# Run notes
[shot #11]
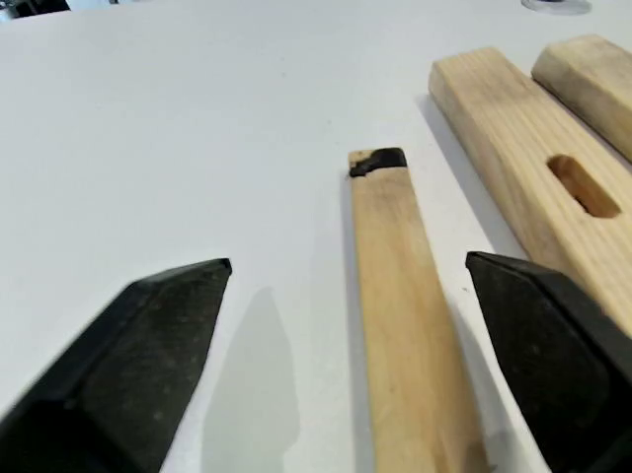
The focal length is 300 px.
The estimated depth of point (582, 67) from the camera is 0.154 m.
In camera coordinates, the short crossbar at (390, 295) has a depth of 0.101 m.
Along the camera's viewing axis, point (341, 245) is 0.138 m out.
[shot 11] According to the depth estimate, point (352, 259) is 0.131 m from the camera.
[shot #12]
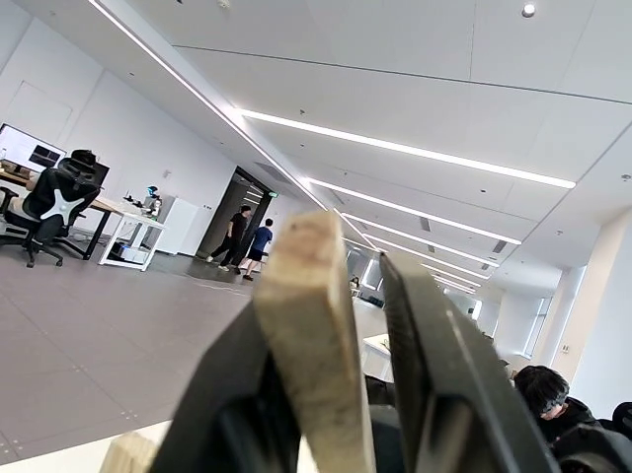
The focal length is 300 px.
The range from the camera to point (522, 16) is 1.560 m.
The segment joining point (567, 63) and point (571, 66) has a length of 0.031 m.
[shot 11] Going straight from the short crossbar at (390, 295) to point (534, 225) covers 0.065 m.
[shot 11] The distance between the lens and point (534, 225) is 0.115 m.
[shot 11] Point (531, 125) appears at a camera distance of 0.136 m.
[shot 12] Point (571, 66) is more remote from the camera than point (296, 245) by 1.615 m.
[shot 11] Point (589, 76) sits 0.150 m from the camera.
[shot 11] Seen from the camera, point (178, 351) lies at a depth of 0.070 m.
